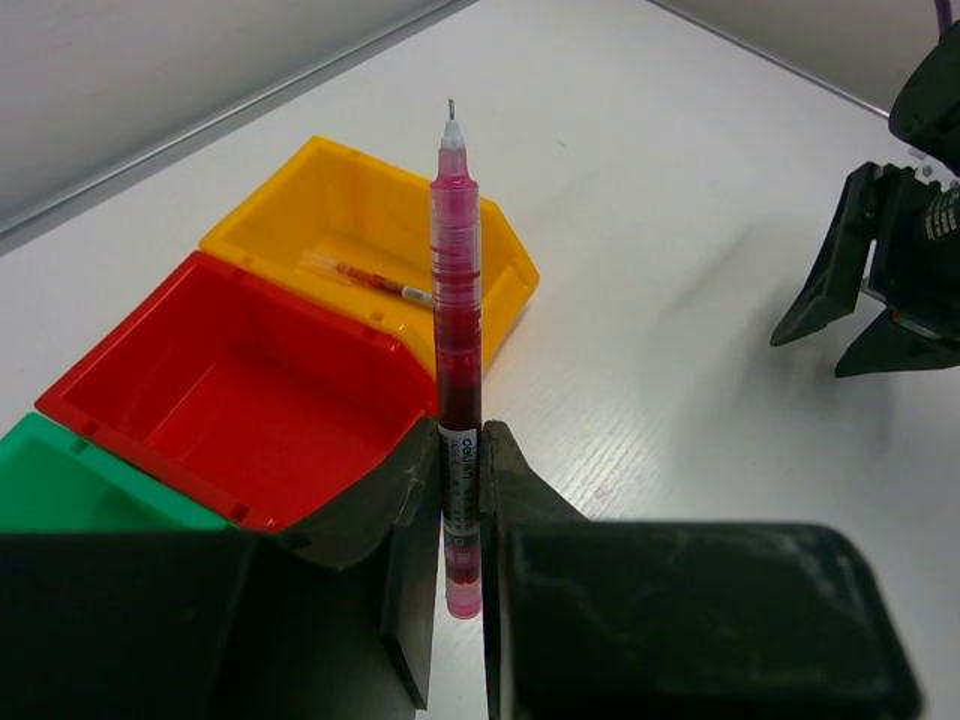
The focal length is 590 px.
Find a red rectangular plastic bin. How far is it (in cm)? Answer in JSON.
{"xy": [258, 401], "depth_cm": 37.2}
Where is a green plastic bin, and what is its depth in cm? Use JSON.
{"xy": [62, 483], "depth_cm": 29.8}
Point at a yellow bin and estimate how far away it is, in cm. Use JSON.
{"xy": [338, 203], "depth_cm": 42.5}
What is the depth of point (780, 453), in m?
0.383
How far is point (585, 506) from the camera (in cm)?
35.7
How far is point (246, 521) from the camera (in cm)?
26.3
